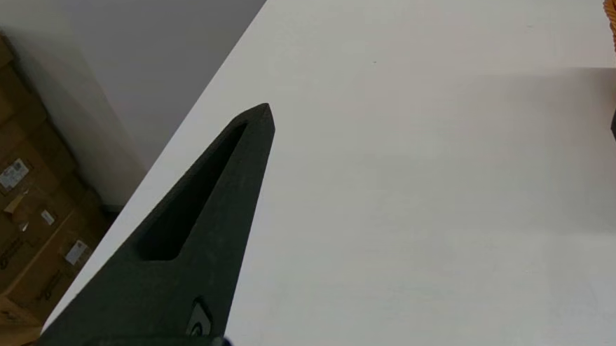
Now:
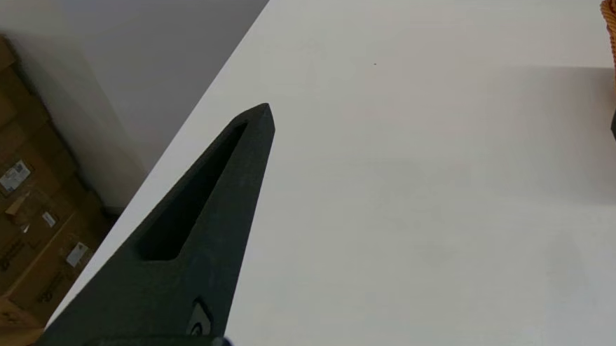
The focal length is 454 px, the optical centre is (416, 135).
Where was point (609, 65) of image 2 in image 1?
[611, 65]
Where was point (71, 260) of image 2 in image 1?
[70, 258]
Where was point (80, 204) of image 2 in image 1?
[79, 202]
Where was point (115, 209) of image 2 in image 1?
[114, 207]
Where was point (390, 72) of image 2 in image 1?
[391, 71]
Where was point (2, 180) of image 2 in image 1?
[0, 178]
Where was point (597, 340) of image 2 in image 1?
[600, 342]
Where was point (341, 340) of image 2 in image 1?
[341, 342]
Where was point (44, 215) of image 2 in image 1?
[43, 213]
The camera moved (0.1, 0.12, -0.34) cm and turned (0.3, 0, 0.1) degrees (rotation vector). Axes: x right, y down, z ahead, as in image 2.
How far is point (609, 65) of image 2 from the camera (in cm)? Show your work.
In image 1: (611, 65)
Lens distortion: small
Corrected for the turn = (611, 65) rotated by (-0.3, 0, -0.1) degrees = (611, 67)
Shift in x = 611 - 609 = 2 px, too small to triangulate
Estimated depth: about 52.0 cm
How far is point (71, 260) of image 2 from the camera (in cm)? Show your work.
In image 1: (70, 258)
Lens distortion: small
Corrected for the turn = (70, 258) rotated by (-0.3, 0, -0.1) degrees = (70, 261)
Shift in x = 70 - 71 = -1 px, too small to triangulate
Estimated depth: about 105.0 cm
